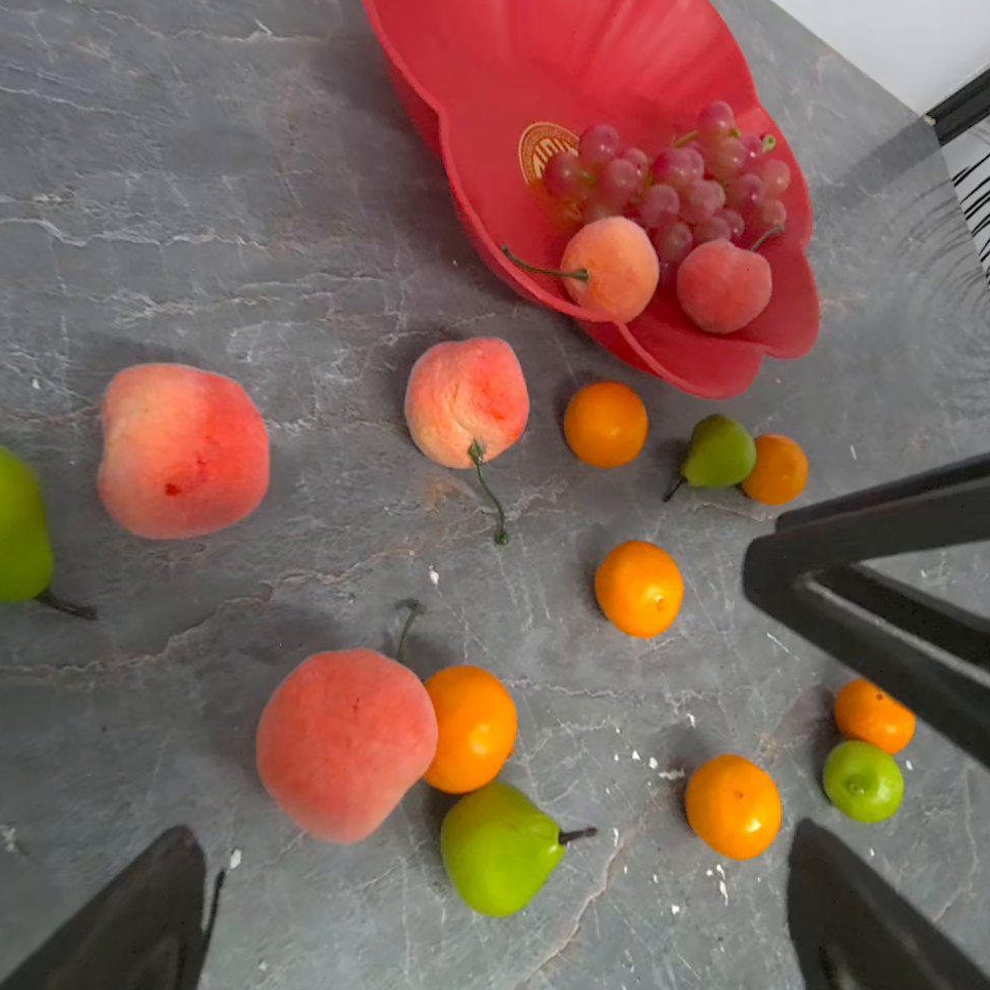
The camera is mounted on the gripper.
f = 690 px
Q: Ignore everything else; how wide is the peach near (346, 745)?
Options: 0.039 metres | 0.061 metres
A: 0.039 metres
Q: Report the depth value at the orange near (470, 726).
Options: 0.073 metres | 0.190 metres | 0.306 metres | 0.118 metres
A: 0.190 metres
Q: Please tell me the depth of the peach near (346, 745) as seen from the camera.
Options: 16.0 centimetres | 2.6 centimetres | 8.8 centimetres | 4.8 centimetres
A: 16.0 centimetres
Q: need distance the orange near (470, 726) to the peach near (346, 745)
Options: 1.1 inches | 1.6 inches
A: 1.6 inches
